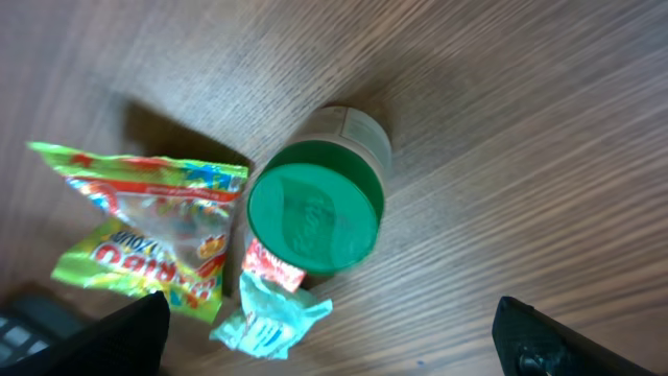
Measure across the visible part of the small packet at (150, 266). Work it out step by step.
Actual size ≈ 12.3 cm
Endpoints: (74, 245), (220, 286)
Apparent size = √((220 - 74)² + (286 - 245)²) = 152 px
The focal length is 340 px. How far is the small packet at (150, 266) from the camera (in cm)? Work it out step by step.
Distance from the camera = focal length × actual size / apparent size = 340 × 12.3 / 152 = 27.5 cm
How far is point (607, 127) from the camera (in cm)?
18.9
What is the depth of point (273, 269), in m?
0.262
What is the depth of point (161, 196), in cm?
24.8
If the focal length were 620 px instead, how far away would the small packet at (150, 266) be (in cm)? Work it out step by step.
Distance from the camera = focal length × actual size / apparent size = 620 × 12.3 / 152 = 50.2 cm
